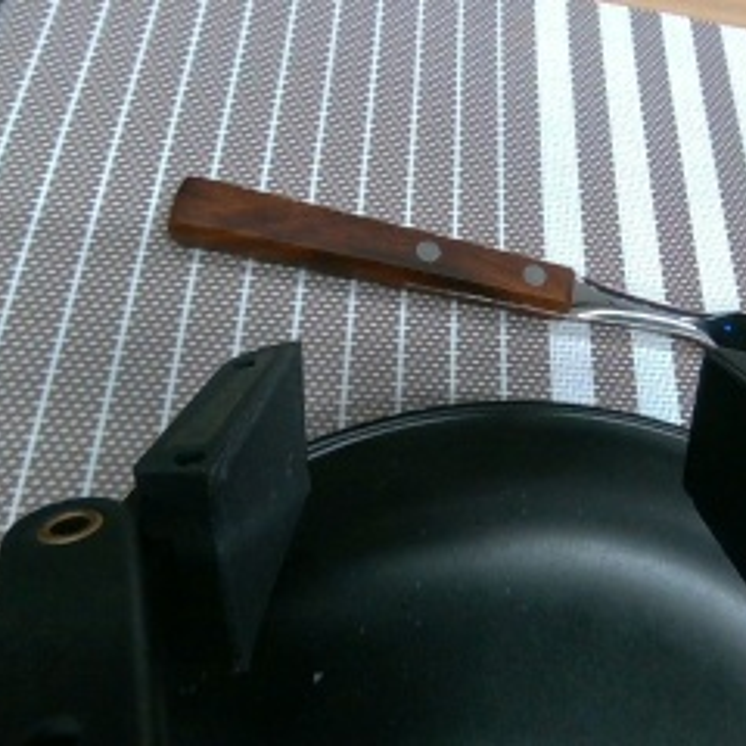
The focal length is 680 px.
[INFO] real length of the handle: 97 mm
[INFO] true width of the handle: 13 mm
[INFO] which farther the handle or the striped placemat: The striped placemat
[INFO] viewer distance to the black plate: 122 mm
